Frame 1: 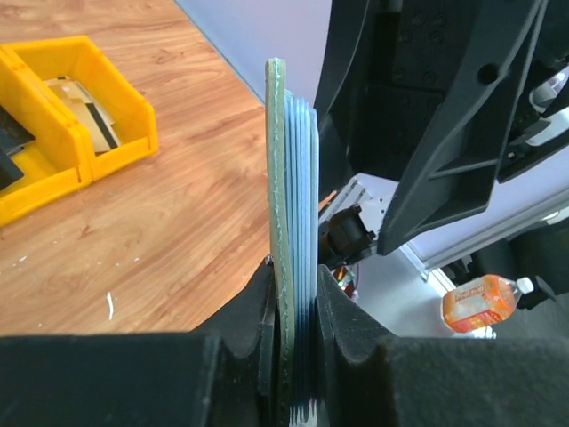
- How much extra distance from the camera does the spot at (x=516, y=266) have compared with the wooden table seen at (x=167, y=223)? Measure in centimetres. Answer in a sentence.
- In this image, the spot at (x=516, y=266) is behind the wooden table seen at (x=167, y=223) by roughly 179.3 centimeters.
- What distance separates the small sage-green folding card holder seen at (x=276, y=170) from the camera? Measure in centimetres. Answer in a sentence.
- The estimated depth of the small sage-green folding card holder seen at (x=276, y=170) from the camera is 10.4 centimeters.
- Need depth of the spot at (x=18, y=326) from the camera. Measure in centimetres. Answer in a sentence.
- As far as I can tell, the spot at (x=18, y=326) is 40.4 centimeters from the camera.
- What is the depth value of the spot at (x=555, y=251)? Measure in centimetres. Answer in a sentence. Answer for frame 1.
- From the lens, the spot at (x=555, y=251) is about 229.0 centimeters away.
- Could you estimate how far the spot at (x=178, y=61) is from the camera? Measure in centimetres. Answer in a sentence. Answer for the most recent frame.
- Along the camera's viewing axis, the spot at (x=178, y=61) is 77.2 centimeters out.
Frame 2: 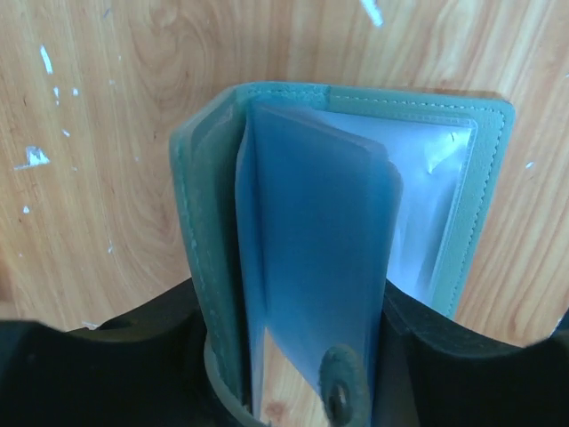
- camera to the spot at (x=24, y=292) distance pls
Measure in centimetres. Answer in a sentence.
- Seen from the camera, the spot at (x=24, y=292) lies at a depth of 20.0 centimeters.
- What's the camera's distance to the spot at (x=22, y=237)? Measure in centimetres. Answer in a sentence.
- The spot at (x=22, y=237) has a depth from the camera of 18.2 centimeters.
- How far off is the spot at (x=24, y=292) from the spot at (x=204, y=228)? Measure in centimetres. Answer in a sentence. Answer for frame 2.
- The spot at (x=204, y=228) and the spot at (x=24, y=292) sit about 17.1 centimeters from each other.
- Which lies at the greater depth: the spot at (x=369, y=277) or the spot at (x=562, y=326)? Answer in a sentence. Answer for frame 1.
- Between the spot at (x=369, y=277) and the spot at (x=562, y=326), the more distant from the lens is the spot at (x=562, y=326).
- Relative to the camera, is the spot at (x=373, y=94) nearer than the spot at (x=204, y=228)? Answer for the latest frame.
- no
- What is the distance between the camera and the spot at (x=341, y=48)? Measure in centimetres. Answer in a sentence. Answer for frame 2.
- The z-distance from the camera to the spot at (x=341, y=48) is 12.0 centimeters.
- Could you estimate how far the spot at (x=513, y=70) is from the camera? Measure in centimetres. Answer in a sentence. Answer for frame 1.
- From where the picture was taken, the spot at (x=513, y=70) is about 15.5 centimeters away.
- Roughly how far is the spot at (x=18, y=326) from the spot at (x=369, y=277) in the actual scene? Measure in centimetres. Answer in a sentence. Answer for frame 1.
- In the real scene, the spot at (x=18, y=326) and the spot at (x=369, y=277) are separated by 60.9 centimeters, point to point.
